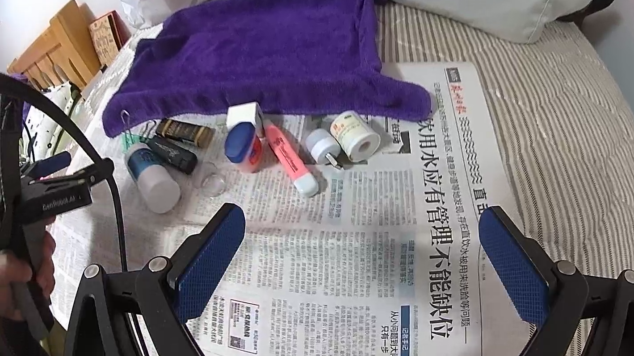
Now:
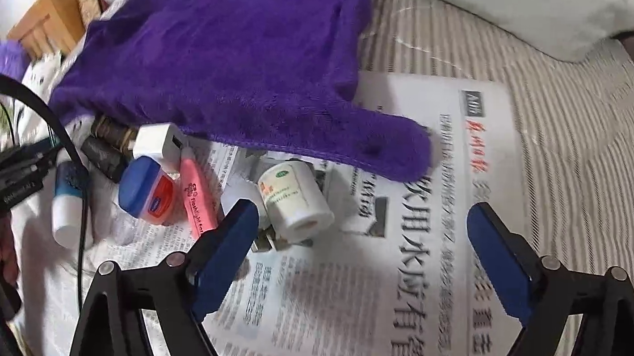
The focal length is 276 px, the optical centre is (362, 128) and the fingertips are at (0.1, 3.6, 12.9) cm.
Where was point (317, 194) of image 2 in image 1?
[369, 127]
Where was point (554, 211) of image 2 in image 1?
[516, 135]
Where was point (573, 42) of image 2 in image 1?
[524, 29]
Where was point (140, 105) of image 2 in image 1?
[226, 93]
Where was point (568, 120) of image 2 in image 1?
[523, 81]
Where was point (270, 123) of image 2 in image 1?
[332, 94]
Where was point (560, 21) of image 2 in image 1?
[512, 15]
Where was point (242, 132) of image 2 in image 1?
[310, 103]
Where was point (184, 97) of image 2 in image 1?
[268, 83]
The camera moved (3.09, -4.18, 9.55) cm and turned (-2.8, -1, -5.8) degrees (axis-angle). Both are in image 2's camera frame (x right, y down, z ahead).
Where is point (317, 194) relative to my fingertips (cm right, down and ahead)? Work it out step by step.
In image 1: (369, 127)
Lens distortion: small
Without the rotation = (369, 127) rotated by (2.8, 1, 5.8) degrees = (375, 114)
Disparity in y = 114 - 194 = -80 px
Pixels from centre = 114 - 128 = -14 px
Depth = (focal length × move down - pixels from centre × move ahead) / disparity = (276 × (-4.18) - (-14) × 9.55) / (-80) = (-1153.68 - (-133.7)) / (-80) = -1019.98 / (-80) = 12.7 cm
Right of the camera ≈ -2.2 cm
Down from the camera ≈ 3.2 cm
From the fingertips = (right, down, depth) - fingertips = (-2.2, 3.2, 12.7) - (0.1, 3.6, 12.9) = (-2.3, -0.4, -0.2) cm
Between the fingers? maybe
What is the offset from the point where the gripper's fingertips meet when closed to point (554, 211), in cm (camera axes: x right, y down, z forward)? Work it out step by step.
In image 1: (516, 135)
Lens distortion: too large to triangulate
Depth ≈ 13.5 cm
Right of the camera ≈ 11.9 cm
Down from the camera ≈ 5.2 cm
From the fingertips = (right, down, depth) - fingertips = (11.9, 5.2, 13.5) - (0.1, 3.6, 12.9) = (11.8, 1.6, 0.6) cm
Between the fingers? no
